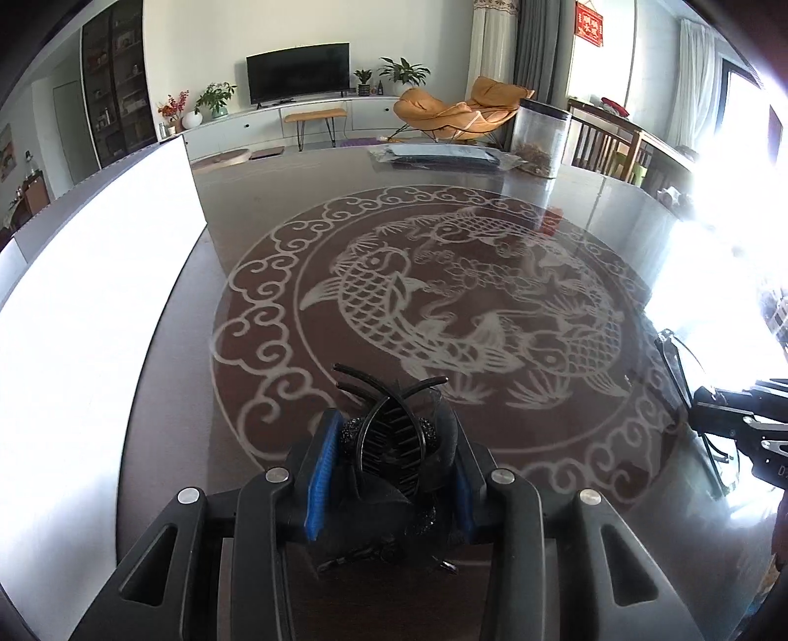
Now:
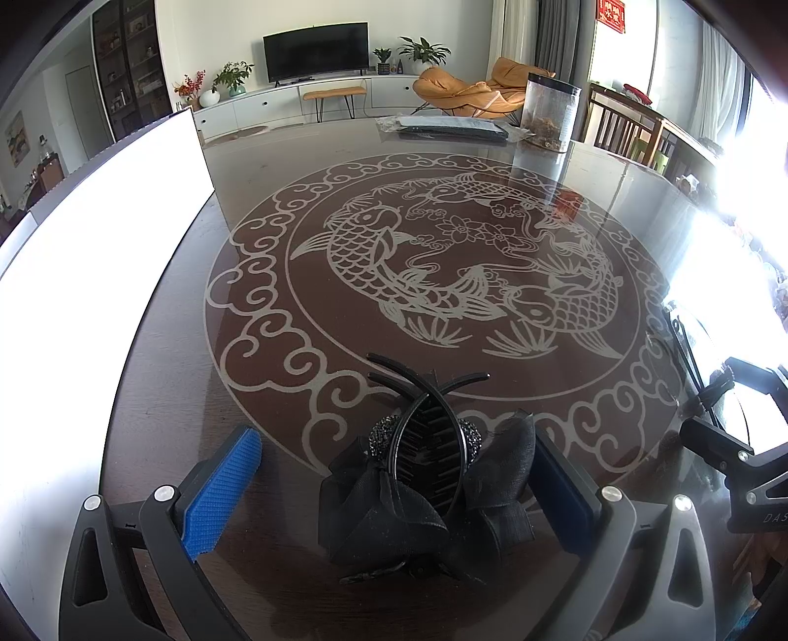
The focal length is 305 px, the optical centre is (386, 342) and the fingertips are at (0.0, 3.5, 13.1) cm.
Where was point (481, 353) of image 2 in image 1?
[505, 406]
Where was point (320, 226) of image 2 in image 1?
[327, 270]
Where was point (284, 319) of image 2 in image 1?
[303, 379]
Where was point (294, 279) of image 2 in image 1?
[307, 334]
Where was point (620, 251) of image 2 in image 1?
[618, 283]
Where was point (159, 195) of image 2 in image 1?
[153, 234]
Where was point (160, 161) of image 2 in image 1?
[153, 196]
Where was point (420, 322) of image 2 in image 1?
[444, 379]
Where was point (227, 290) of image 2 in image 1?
[234, 343]
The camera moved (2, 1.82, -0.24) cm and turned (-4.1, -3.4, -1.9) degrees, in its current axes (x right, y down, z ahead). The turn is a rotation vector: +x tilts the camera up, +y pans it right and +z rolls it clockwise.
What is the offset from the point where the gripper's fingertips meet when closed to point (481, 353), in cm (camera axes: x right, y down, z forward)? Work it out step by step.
Same point in image 1: (505, 406)
Lens distortion: too large to triangulate
Depth: about 13.8 cm
Right of the camera = (x - centre x) * depth / focal length = (481 - 386) * 13.8 / 305 = 4.3 cm
Down from the camera = (y - centre y) * depth / focal length = (353 - 342) * 13.8 / 305 = 0.5 cm
Offset = (right, down, depth) - fingertips = (4.3, 0.5, 13.8) - (0.0, 3.5, 13.1) = (4.3, -3.0, 0.7) cm
Would the fingertips close on that exact spot? no
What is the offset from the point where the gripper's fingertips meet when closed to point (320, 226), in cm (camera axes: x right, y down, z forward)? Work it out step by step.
Same point in image 1: (327, 270)
Lens distortion: too large to triangulate
Depth: about 19.9 cm
Right of the camera: about -4.7 cm
Down from the camera: about -8.1 cm
Offset = (right, down, depth) - fingertips = (-4.7, -8.1, 19.9) - (0.0, 3.5, 13.1) = (-4.7, -11.6, 6.8) cm
Would the fingertips close on that exact spot? no
